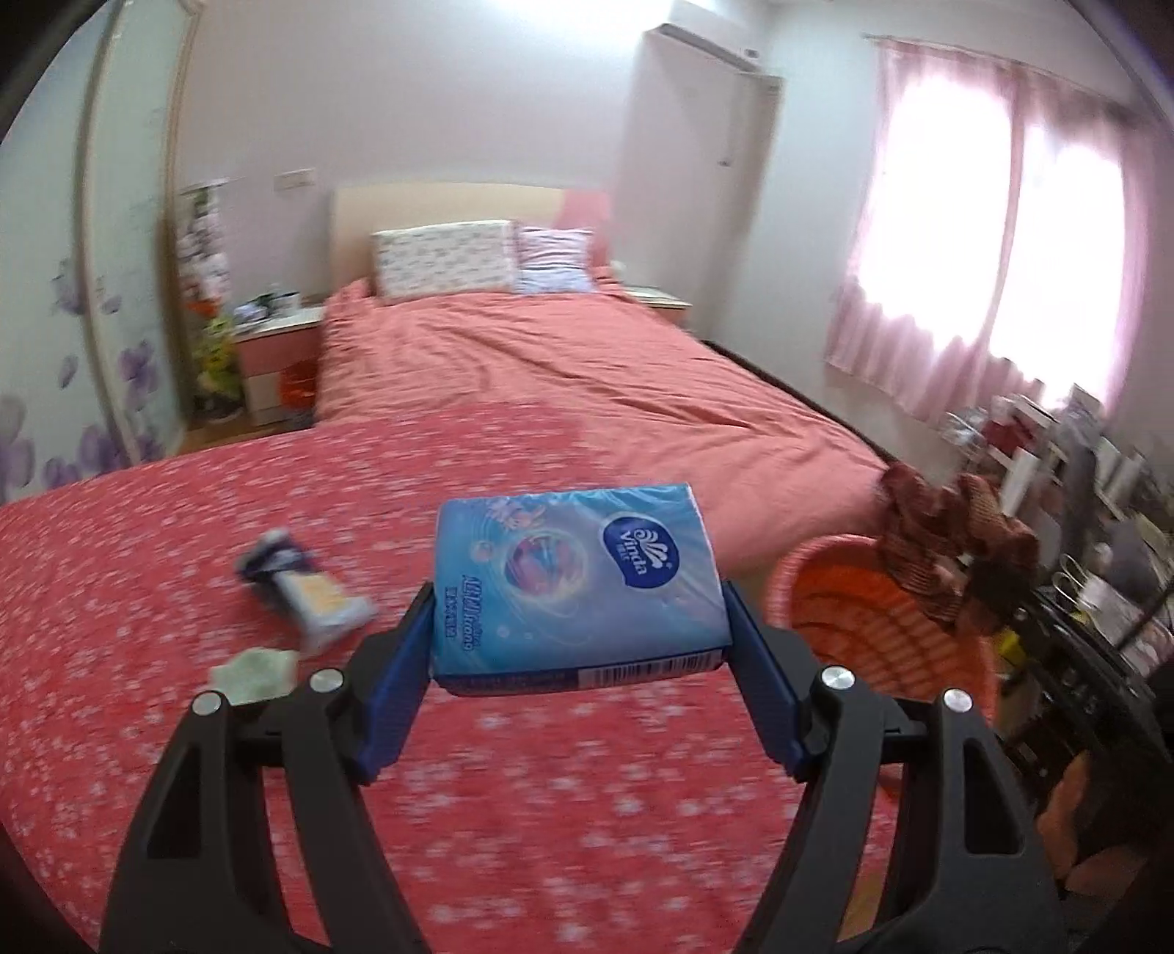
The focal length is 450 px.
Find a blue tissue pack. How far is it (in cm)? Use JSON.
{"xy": [577, 580], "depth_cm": 10.5}
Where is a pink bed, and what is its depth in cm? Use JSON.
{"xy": [588, 368], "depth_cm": 133.1}
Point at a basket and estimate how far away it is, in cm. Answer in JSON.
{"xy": [844, 610], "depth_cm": 43.9}
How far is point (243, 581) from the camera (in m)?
0.253
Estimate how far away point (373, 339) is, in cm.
129.2
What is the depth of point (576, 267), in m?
2.085
